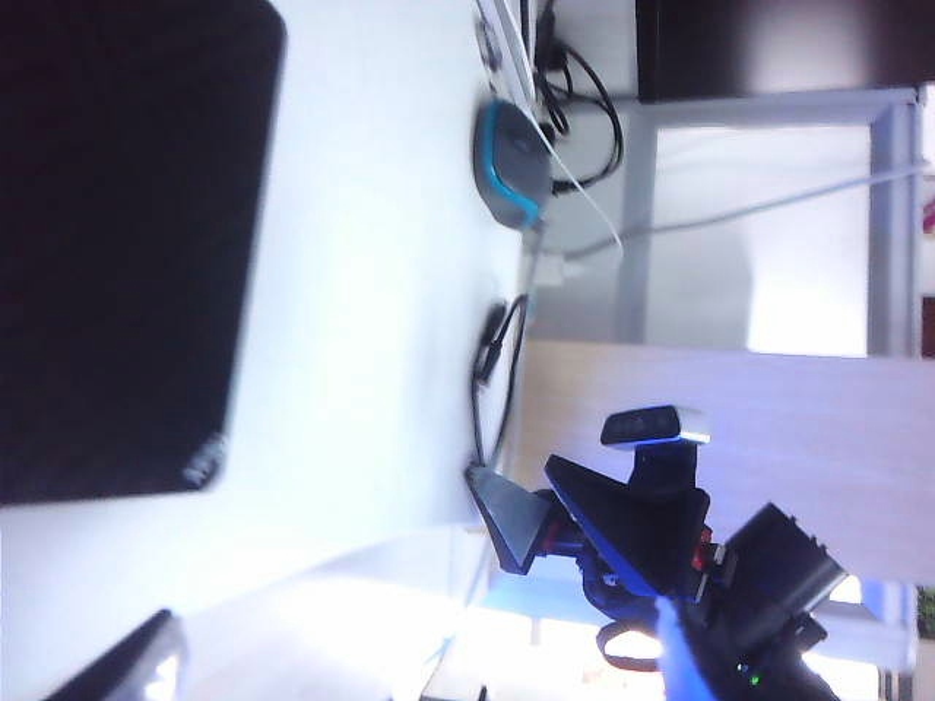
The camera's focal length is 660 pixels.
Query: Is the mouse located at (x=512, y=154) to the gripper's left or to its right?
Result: right
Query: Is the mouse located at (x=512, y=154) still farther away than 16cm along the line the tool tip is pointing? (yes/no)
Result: yes
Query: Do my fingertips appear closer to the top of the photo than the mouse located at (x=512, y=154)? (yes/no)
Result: no
